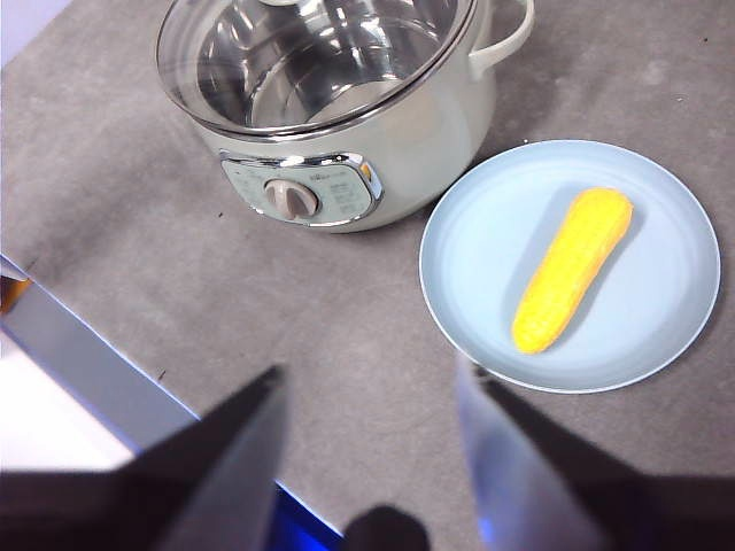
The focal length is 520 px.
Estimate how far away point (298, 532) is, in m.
0.353
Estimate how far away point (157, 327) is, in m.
0.456
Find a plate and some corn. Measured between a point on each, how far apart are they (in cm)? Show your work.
Plate: at (647, 304), depth ~ 35.7 cm
Corn: at (598, 217), depth ~ 35.7 cm
Difference in the image plane ~ 6.9 cm
Depth difference = 35.7 - 35.7 = 0.0 cm
Distance = sqrt(difference in the image plane**2 + depth difference**2) = sqrt(6.9**2 + 0.0**2) = 6.9 cm
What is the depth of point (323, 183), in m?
0.355
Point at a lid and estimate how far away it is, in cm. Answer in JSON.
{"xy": [250, 66], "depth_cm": 45.4}
